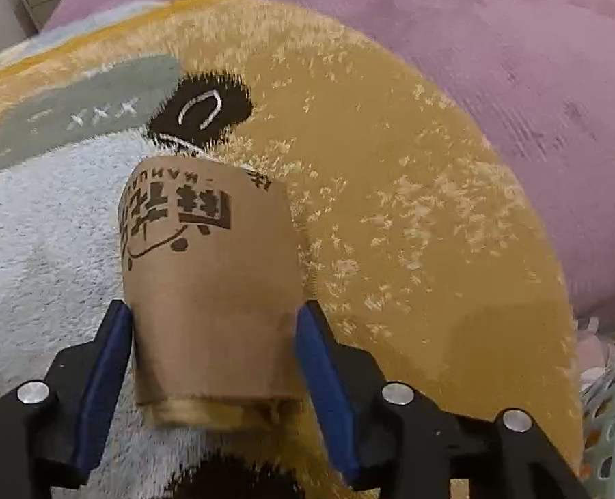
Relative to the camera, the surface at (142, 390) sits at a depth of 10.8 centimeters.
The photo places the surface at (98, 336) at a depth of 9.3 centimeters.
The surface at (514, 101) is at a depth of 47.6 centimeters.
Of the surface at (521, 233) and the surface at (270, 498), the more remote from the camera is the surface at (521, 233).
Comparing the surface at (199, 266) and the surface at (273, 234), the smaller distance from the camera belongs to the surface at (199, 266).
